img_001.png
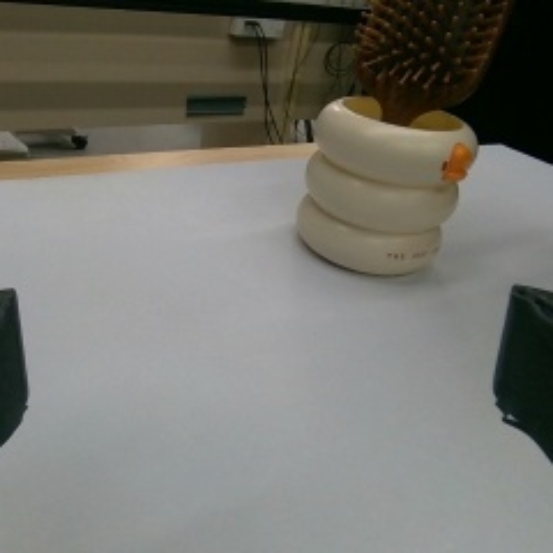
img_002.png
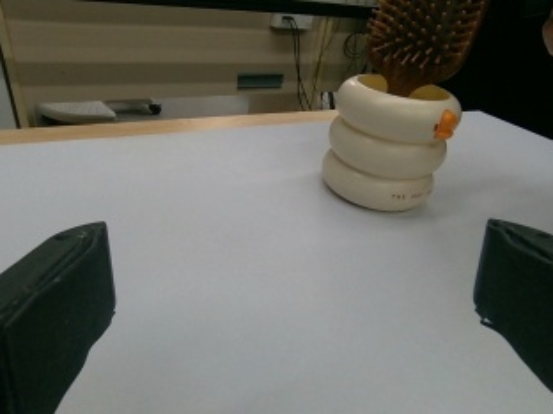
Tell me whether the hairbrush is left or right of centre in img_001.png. right
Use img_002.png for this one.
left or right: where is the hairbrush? right
